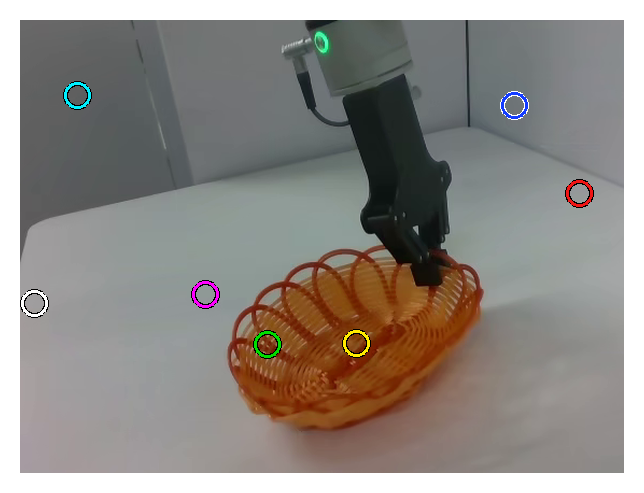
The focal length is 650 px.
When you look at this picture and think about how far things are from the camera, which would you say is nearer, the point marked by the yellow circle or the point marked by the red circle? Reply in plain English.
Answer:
The point marked by the yellow circle is closest.
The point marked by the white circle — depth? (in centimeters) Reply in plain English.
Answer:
Around 59.4 cm.
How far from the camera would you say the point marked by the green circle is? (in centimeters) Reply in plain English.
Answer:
The depth is 44.0 cm.
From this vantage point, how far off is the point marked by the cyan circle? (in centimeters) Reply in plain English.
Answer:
It's 102.2 cm away.
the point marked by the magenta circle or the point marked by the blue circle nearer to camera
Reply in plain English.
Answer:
It's the point marked by the magenta circle.
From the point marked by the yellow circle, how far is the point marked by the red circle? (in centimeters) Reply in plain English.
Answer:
Best guess: 33.1 cm.
